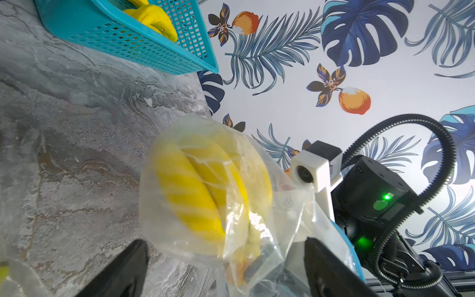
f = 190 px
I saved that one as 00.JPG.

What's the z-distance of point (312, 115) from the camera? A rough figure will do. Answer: I'd say 633 mm.
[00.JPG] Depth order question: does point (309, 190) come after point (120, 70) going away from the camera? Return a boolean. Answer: false
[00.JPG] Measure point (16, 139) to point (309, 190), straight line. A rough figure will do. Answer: roughly 268 mm
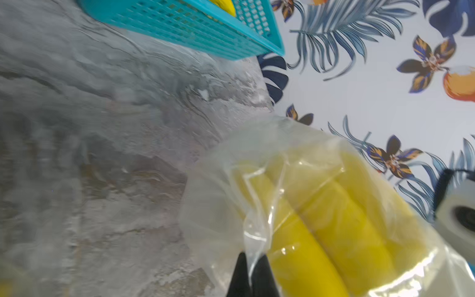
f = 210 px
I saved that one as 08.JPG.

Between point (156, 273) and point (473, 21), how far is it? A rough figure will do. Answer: approx 711 mm
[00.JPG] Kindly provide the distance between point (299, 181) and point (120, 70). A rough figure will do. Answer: Best guess: 310 mm.
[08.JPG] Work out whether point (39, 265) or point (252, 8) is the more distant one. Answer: Point (252, 8), by depth.
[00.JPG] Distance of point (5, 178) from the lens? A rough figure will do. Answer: Estimated at 149 mm.
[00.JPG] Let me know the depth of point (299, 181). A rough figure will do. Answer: That's 210 mm.
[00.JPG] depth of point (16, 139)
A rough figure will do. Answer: 159 mm or so.
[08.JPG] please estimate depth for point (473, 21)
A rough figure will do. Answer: Somewhere near 397 mm.
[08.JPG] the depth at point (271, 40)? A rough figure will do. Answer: It's roughly 415 mm from the lens.
